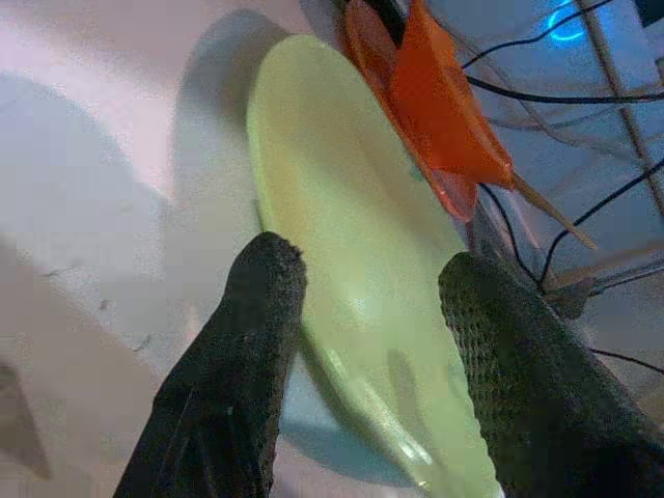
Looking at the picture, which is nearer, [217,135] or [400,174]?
[217,135]

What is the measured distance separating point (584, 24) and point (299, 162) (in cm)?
47.1

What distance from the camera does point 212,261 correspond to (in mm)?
127

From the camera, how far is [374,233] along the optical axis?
8.71 inches

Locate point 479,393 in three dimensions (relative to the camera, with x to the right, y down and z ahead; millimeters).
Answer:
(28, 27, 82)

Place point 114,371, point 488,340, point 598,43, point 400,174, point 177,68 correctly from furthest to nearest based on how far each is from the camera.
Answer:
point 598,43 → point 400,174 → point 177,68 → point 114,371 → point 488,340

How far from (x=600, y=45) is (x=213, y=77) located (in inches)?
19.81

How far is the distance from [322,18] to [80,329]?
28.8 centimetres

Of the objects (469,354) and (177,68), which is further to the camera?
(177,68)

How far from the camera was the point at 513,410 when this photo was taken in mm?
69

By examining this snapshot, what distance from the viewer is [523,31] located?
0.485 metres

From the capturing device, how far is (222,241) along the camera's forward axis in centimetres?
13.3

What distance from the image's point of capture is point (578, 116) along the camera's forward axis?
52.4 cm

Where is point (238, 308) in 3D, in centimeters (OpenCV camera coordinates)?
(-1.8, 1.0, 7.4)

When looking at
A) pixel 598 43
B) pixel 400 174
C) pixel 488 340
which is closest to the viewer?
pixel 488 340

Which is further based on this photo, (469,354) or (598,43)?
(598,43)

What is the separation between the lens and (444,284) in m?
0.103

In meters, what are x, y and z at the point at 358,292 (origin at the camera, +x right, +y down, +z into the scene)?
(0.009, 0.016, 0.178)

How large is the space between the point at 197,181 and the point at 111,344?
61mm

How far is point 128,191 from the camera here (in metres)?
0.114

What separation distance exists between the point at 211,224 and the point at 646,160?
0.605 metres

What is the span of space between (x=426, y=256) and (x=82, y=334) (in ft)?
0.674

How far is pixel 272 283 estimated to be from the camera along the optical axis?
81 mm
